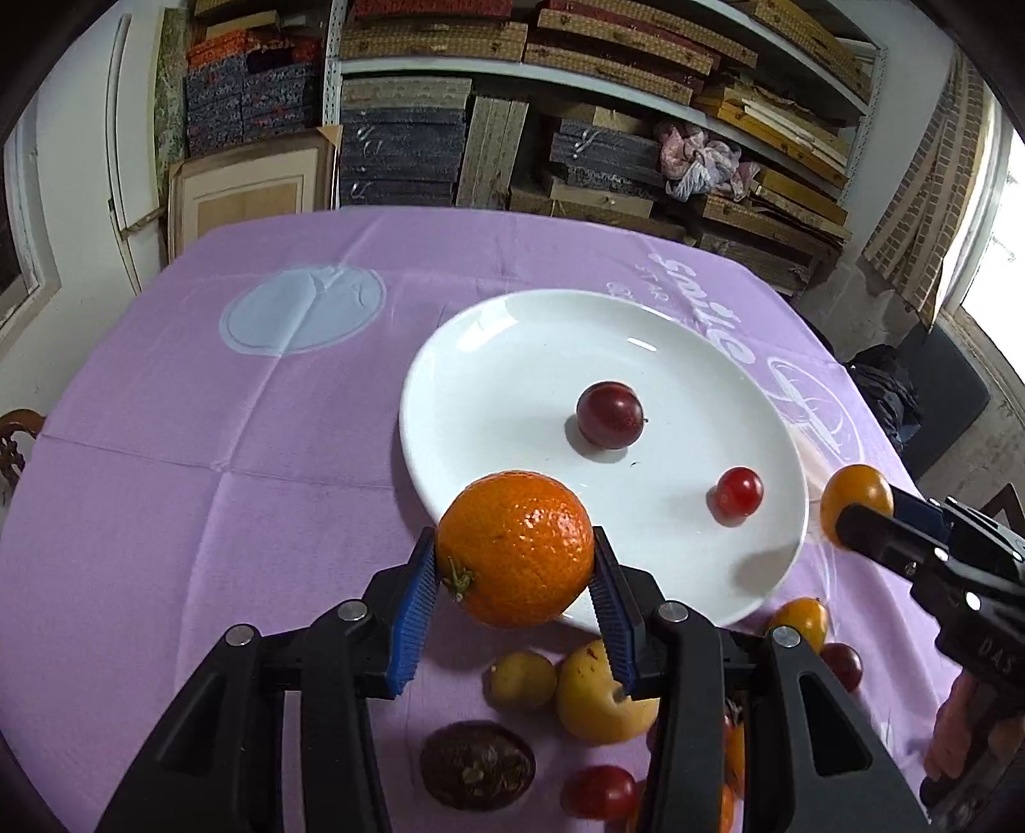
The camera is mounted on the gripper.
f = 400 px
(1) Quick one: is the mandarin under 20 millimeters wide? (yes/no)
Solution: no
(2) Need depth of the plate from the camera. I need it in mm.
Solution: 270
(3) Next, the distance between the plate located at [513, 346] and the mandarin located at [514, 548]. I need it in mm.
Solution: 200
